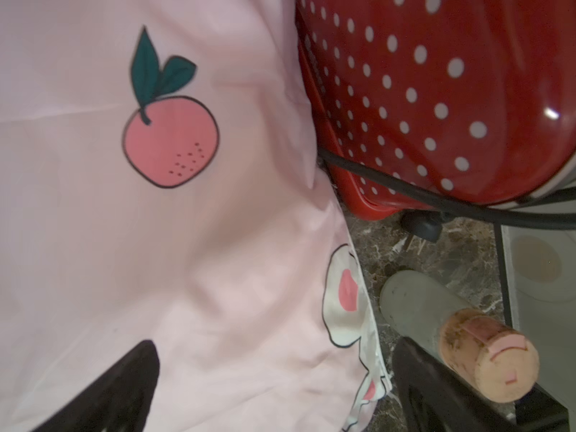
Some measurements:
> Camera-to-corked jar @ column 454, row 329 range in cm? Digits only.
19.4
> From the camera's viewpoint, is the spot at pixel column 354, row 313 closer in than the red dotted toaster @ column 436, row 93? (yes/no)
no
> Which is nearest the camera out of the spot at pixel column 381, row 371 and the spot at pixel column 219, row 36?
spot at pixel column 219, row 36
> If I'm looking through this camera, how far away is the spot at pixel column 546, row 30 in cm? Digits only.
7.5
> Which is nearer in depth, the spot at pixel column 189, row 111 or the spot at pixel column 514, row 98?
spot at pixel column 514, row 98
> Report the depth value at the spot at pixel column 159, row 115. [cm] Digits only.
13.3
